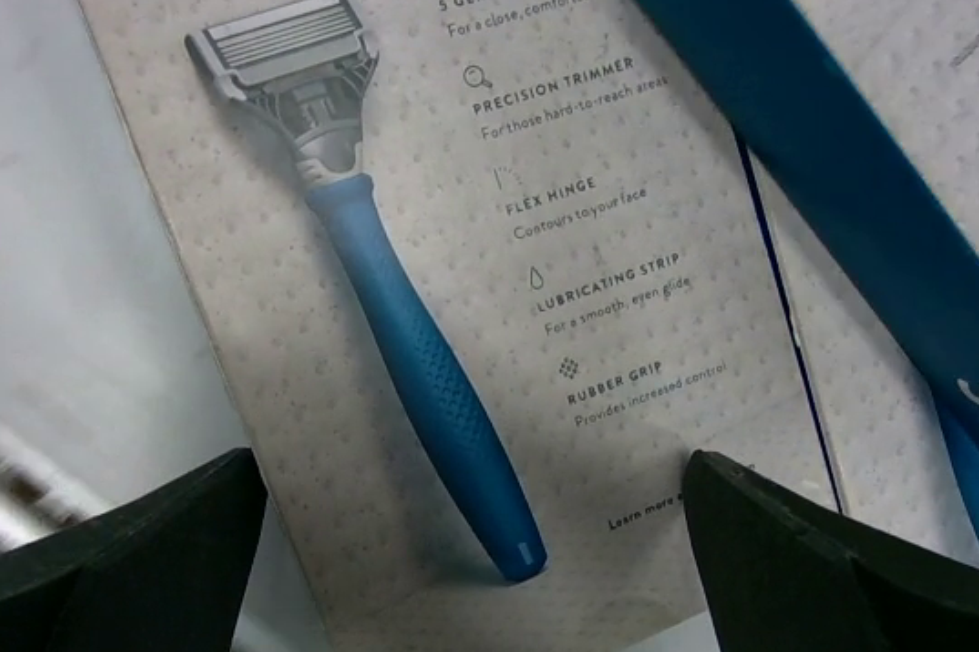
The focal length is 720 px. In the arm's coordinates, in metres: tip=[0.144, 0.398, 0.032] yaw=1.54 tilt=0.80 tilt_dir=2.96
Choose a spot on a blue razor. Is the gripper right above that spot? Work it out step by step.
Blue razor: at (294, 62)
Going straight down, the gripper lands at: (461, 455)
Error right in the image ≈ -0.031 m
Error up in the image ≈ 0.073 m
Image right, in the arm's axes = (cos(yaw), sin(yaw)) = (cos(1.54), sin(1.54)) = (0.031, 1.000)
Image up, in the arm's axes = (-sin(yaw), cos(yaw)) = (-1.000, 0.031)
Move = error right * image right + error up * image up = -0.031 * (0.031, 1.000) + 0.073 * (-1.000, 0.031) = (-0.074, -0.029) m
Target = tip + move = (0.144, 0.398) + (-0.074, -0.029) = (0.070, 0.369) m
Distance to move = sqrt((-0.074)^2 + (-0.029)^2) = 0.079 m
Lined up (within 0.02 m)? 0.079 >= 0.02, so no
